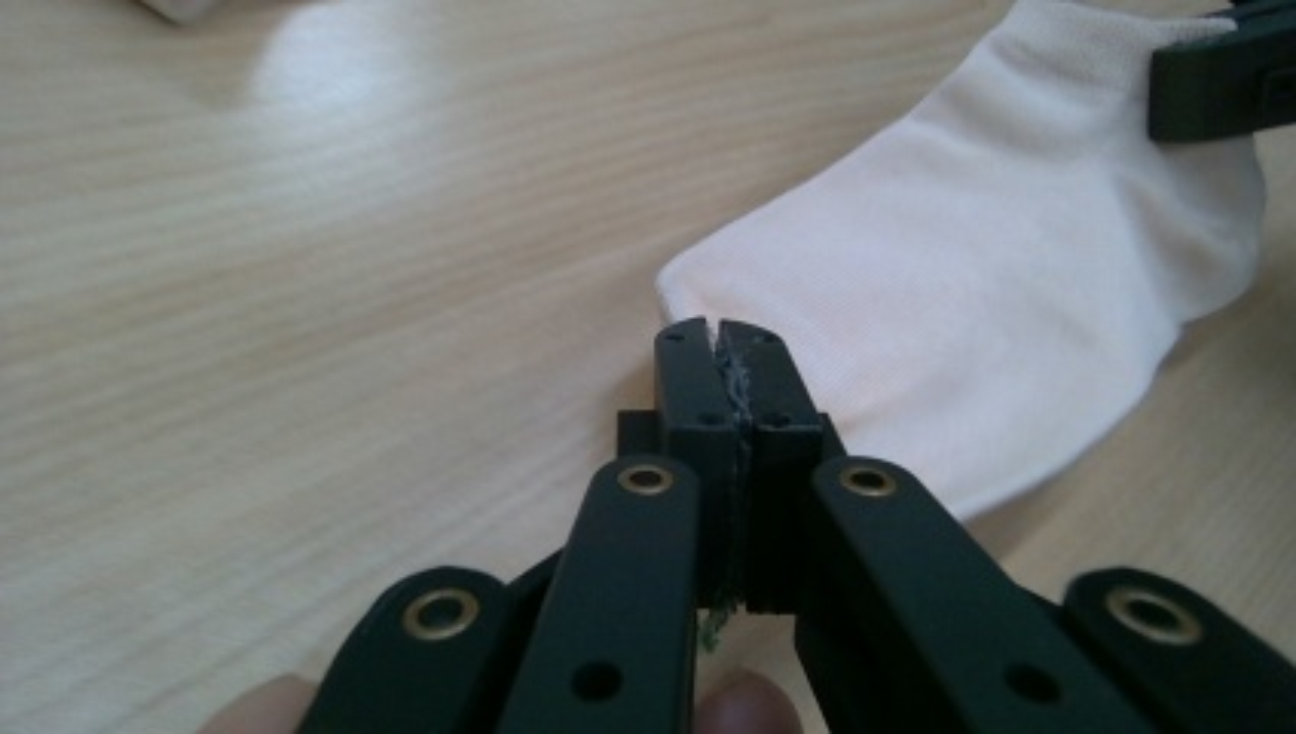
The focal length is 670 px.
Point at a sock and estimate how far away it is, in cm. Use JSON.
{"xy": [979, 273], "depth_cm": 15.4}
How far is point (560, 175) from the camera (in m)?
0.172
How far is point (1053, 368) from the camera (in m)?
0.140
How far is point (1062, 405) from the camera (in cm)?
13.3
